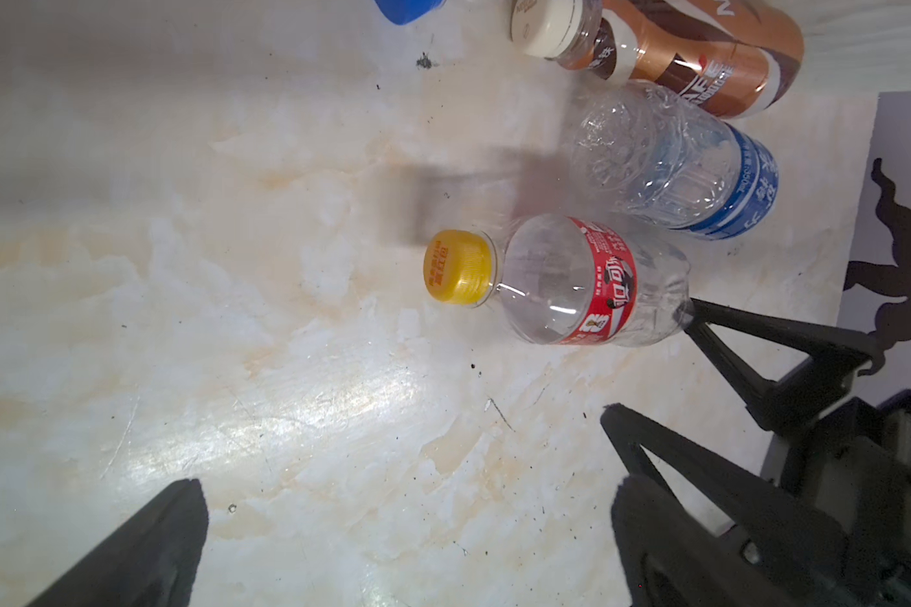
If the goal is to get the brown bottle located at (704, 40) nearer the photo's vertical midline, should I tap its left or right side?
right
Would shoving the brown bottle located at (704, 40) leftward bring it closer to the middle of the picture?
yes
